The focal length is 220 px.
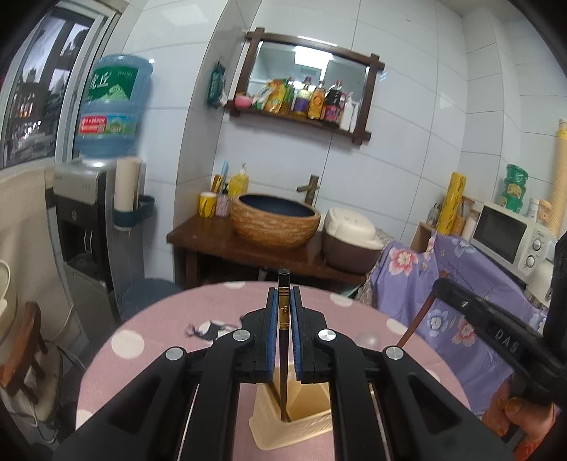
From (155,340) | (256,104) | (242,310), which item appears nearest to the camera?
(155,340)

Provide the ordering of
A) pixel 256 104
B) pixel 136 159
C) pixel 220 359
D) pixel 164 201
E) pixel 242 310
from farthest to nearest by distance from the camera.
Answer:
pixel 256 104, pixel 164 201, pixel 136 159, pixel 242 310, pixel 220 359

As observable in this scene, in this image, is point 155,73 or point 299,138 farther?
point 299,138

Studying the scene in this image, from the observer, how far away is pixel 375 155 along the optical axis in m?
1.07

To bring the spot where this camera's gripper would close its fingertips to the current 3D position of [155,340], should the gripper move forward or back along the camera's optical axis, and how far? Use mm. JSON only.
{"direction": "forward", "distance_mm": 198}

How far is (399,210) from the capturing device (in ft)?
3.86

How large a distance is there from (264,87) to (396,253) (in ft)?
3.30

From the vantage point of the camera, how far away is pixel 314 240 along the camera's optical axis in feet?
3.34

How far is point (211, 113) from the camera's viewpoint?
859 mm

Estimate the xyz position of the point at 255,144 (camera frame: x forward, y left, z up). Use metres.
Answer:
(1.070, 0.153, 0.496)

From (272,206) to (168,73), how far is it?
79.8 cm

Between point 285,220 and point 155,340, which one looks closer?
point 155,340

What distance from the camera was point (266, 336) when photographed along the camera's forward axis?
0.08 meters

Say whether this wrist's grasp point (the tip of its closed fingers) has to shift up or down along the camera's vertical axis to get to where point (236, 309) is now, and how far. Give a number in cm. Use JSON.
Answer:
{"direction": "down", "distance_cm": 13.3}

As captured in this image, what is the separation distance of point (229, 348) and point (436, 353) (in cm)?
62.2

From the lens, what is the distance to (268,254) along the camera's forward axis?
0.79 m

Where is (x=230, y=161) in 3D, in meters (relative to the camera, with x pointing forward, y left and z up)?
(1.100, 0.290, 0.415)

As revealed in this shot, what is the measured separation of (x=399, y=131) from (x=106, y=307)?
1.68 meters

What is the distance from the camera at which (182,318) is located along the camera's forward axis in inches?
16.06

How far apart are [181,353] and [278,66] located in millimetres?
1291

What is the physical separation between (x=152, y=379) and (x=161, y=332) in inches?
15.22

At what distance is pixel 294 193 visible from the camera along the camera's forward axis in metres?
1.16

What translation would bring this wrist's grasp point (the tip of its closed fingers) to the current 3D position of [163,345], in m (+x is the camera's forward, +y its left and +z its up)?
(0.196, 0.226, -0.168)

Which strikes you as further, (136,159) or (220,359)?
(136,159)

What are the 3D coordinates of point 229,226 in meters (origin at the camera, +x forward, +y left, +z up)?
(0.962, 0.246, 0.051)

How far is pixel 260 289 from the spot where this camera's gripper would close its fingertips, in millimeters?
468

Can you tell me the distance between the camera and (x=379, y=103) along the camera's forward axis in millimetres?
958
